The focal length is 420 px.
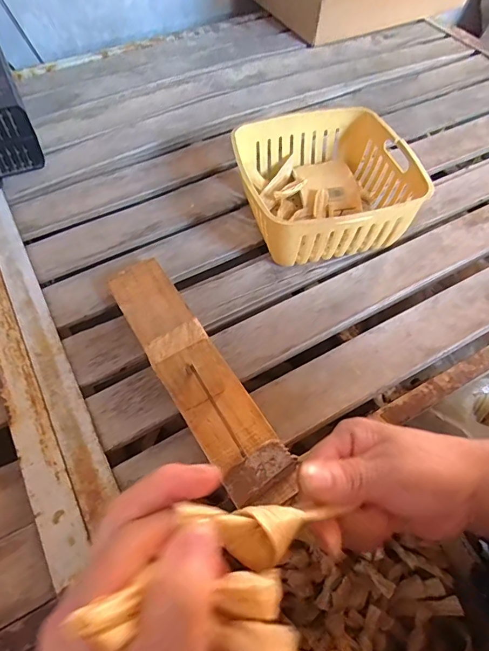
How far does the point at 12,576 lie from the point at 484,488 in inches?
13.51

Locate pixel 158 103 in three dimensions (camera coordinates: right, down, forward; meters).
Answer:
(-0.131, -0.340, 0.640)

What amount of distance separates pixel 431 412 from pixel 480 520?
0.630 feet

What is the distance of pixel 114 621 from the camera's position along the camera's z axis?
0.149 m

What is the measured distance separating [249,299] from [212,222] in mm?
125

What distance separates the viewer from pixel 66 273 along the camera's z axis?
0.475m

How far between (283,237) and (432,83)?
49.0 cm

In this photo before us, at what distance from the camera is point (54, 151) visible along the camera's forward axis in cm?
58.5

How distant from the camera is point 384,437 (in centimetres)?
24.1

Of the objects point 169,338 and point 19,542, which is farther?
point 19,542

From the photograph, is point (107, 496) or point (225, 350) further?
point (225, 350)

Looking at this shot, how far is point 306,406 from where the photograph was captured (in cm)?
38.9

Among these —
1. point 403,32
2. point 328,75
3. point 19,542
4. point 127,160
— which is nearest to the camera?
point 19,542

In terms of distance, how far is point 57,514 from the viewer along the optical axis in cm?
34.3

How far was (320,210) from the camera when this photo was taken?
0.487 meters

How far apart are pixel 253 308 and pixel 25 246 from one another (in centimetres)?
28.0

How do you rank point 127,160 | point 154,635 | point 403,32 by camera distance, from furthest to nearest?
point 403,32 → point 127,160 → point 154,635

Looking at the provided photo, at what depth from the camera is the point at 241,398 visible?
0.371m

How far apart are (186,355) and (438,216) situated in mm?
398

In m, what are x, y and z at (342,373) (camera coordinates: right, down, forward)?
(0.096, 0.047, 0.408)

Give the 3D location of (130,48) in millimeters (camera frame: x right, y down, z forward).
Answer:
(-200, -485, 732)

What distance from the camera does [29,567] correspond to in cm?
32.7

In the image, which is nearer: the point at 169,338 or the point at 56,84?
the point at 169,338
